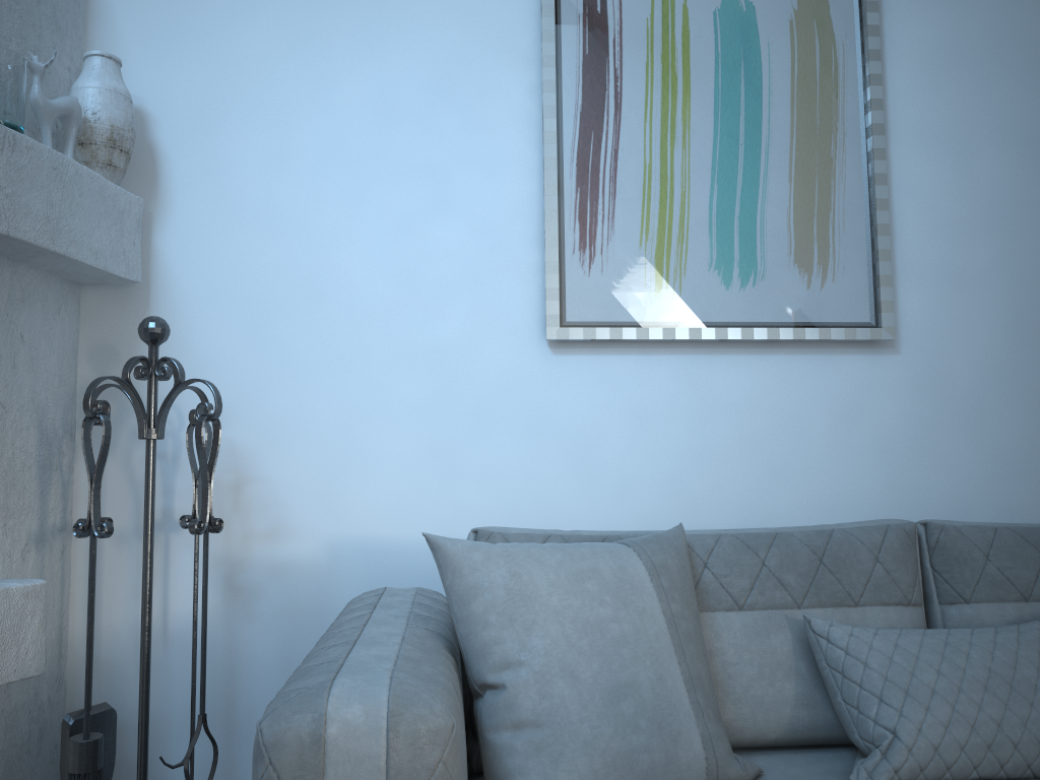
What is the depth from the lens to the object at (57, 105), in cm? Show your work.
Opposite edges: (36, 56), (70, 158)
Real size across the line of sight ≈ 25.1 cm
Size in the image = √((70 − 36)² + (158 − 56)²) = 108 px
Focal length ≈ 900 px
Depth = focal length × real size / size in the image = 900 × 25.1 / 108 = 209.2 cm
